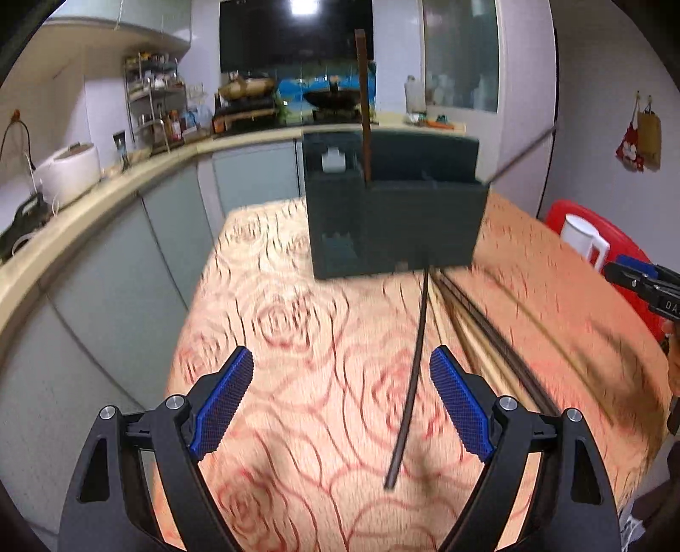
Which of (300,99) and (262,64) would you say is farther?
(300,99)

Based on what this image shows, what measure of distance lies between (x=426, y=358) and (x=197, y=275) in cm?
100.9

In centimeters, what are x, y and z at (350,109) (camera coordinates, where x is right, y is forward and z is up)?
(5.6, 110.4, 86.1)

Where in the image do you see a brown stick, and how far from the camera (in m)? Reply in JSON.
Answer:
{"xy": [364, 101], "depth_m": 0.166}

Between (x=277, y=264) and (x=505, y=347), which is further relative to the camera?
(x=277, y=264)

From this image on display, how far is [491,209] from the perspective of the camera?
490 millimetres

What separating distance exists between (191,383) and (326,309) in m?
0.154

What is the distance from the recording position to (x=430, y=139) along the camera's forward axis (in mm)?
250

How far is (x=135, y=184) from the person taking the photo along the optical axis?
1.720ft

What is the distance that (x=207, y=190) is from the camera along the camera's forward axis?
1020mm

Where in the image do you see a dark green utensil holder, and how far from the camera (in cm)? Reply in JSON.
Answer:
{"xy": [395, 204], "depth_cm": 25.4}

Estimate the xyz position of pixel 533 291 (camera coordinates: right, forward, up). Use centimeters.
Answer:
(25.8, 27.9, -1.3)

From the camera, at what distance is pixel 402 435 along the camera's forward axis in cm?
16.1

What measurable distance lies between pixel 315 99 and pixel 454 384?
1.283m

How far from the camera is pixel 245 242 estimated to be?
1.285 feet

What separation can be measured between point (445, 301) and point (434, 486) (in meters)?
0.192

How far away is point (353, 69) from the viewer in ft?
3.824

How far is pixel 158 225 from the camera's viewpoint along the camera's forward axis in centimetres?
67.9

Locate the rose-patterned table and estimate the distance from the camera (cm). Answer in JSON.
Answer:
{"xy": [297, 339], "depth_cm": 23.9}

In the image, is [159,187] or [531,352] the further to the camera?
[159,187]
